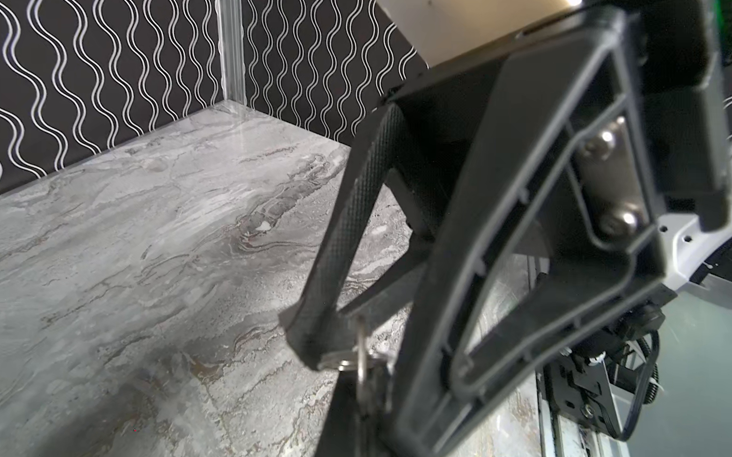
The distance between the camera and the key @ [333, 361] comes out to 9.2 centimetres.
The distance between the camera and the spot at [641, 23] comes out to 6.4 centimetres.
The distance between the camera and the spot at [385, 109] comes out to 10.7 centimetres.
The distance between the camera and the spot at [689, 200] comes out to 7.7 centimetres.
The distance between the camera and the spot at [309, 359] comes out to 9.0 centimetres.
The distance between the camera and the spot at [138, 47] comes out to 53.1 centimetres.
